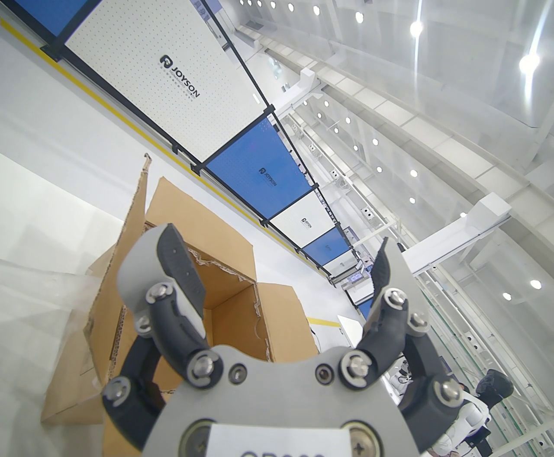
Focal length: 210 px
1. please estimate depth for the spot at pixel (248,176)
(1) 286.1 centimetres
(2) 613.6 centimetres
1
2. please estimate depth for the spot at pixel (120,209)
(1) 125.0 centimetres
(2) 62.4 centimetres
1
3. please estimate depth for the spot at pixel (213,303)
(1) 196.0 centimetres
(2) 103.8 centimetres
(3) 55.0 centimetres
3
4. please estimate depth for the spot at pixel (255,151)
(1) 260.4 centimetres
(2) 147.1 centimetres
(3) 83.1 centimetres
1
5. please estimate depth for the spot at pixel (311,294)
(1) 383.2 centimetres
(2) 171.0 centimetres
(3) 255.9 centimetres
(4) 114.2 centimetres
1
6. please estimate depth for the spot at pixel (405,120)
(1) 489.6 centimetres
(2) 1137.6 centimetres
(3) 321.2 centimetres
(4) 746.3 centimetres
4
